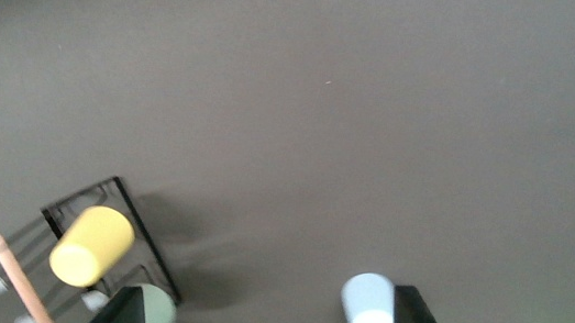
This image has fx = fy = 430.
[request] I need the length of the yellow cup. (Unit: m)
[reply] 0.117
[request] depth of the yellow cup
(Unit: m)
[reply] 0.533
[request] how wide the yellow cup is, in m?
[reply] 0.072
